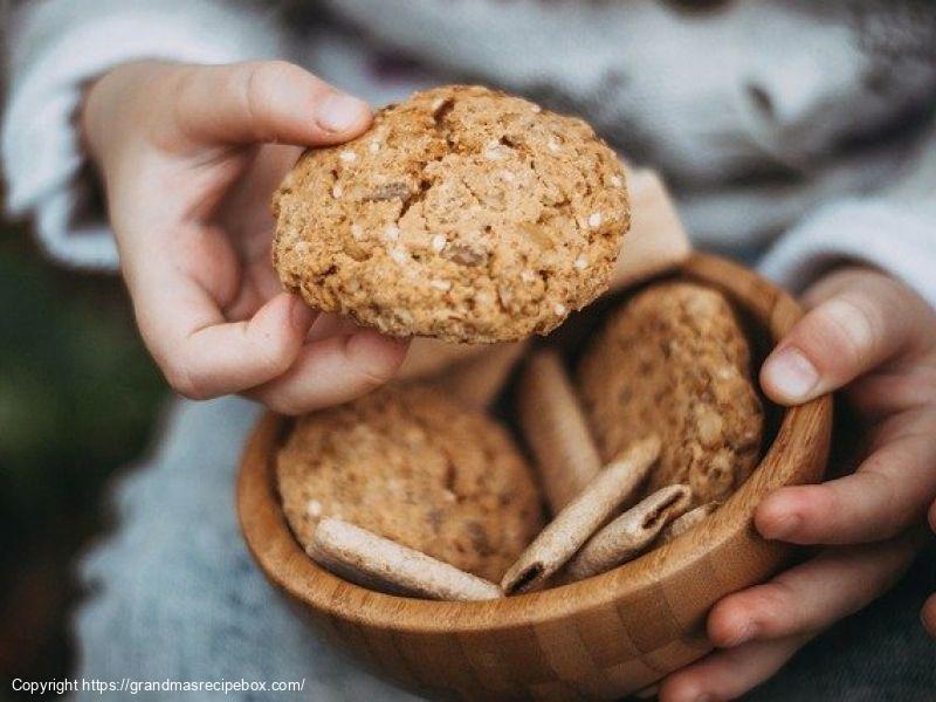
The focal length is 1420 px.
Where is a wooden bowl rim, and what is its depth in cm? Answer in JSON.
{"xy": [555, 599], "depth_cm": 29.7}
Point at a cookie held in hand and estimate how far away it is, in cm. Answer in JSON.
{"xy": [453, 219], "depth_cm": 29.7}
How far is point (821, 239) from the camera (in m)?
0.396
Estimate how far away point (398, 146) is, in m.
0.313
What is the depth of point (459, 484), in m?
0.353
